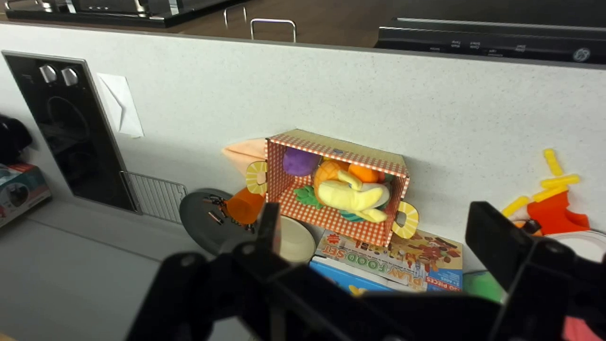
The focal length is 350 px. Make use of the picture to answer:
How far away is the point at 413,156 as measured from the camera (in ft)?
2.208

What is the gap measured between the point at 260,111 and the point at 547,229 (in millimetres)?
592

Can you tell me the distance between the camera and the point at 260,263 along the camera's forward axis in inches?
4.25

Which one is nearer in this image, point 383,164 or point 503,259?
point 503,259

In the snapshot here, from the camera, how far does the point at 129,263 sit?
106.0 cm

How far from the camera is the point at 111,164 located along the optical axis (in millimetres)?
1049

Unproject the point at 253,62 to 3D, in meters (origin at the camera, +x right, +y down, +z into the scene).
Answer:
(-0.102, -0.216, 0.688)

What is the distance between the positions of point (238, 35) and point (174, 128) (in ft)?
0.908

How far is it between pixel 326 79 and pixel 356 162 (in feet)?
0.556

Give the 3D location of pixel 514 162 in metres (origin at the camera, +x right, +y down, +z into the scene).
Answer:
(0.367, -0.015, 0.607)

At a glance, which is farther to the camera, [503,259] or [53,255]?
[53,255]

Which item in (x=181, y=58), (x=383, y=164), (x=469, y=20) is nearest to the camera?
(x=383, y=164)

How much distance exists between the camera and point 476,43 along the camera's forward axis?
59.0 cm

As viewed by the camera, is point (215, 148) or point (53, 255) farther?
point (53, 255)

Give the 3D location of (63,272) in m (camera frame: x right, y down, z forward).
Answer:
(-0.724, 0.305, 1.044)

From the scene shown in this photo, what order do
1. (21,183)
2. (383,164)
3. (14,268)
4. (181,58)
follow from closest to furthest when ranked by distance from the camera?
1. (383,164)
2. (181,58)
3. (14,268)
4. (21,183)

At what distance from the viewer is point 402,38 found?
2.092 feet

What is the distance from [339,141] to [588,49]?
0.422 metres

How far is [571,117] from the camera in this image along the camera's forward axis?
53.7 cm

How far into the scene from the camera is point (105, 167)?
1.068 meters

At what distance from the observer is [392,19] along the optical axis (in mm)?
712

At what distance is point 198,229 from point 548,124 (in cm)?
87.4

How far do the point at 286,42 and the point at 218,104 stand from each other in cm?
21.8
